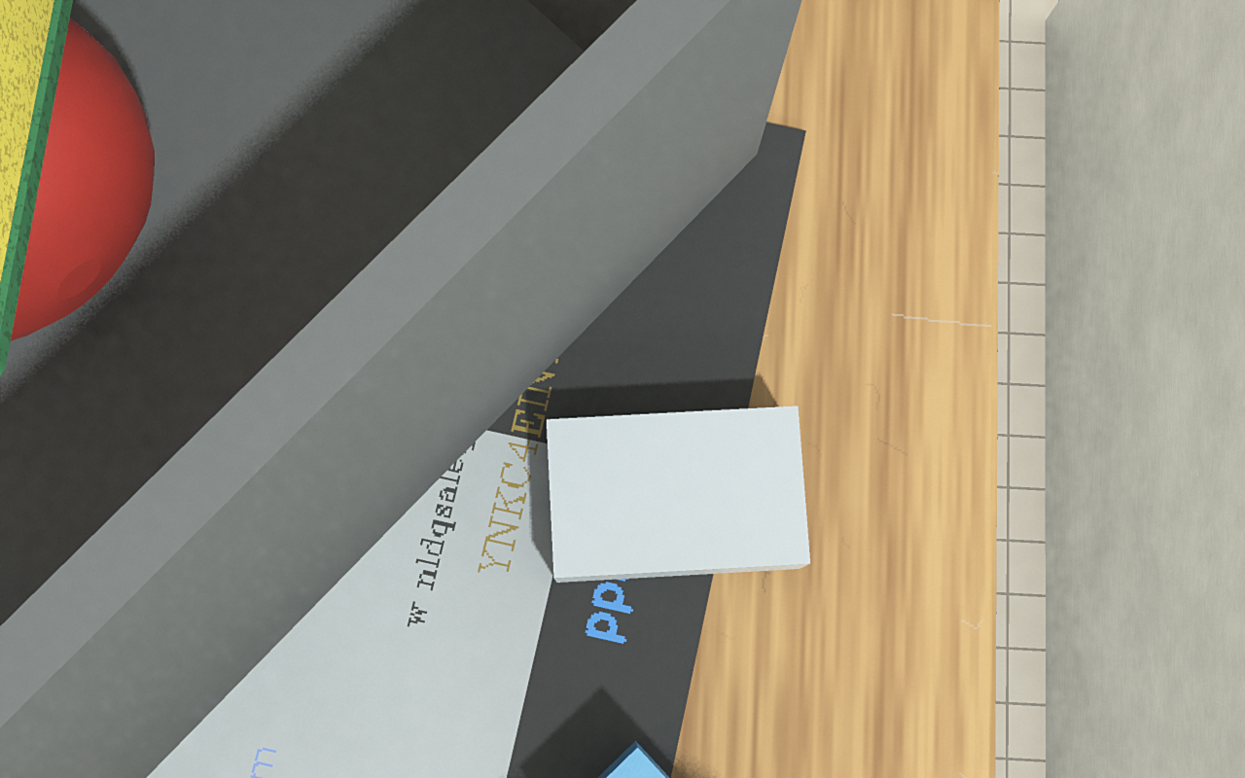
Query: Please compare the spot at 197,606 and the spot at 287,262 and say which is nearer to the camera.
Result: The spot at 197,606, it seems.
Query: Straight-line distance, the spot at 320,568 to the spot at 823,261? Give it in millimeters.
Result: Roughly 138 millimetres.
Query: How far back from the lens is the block at pixel 677,494? Give it in millimeters.
Result: Maybe 318 millimetres.
Query: Who's closer to the camera, the spot at 320,568 or the spot at 672,17?
Result: The spot at 672,17.
Query: The spot at 823,261 is how far from the camera? Give it in millimeters.
Result: About 350 millimetres.
Query: So how far away from us is the spot at 494,703 in this picture? Give it in millimeters.
Result: Depth: 328 millimetres.
Query: What's the depth to the spot at 304,112? Give it in millimeters.
Result: Close to 350 millimetres.
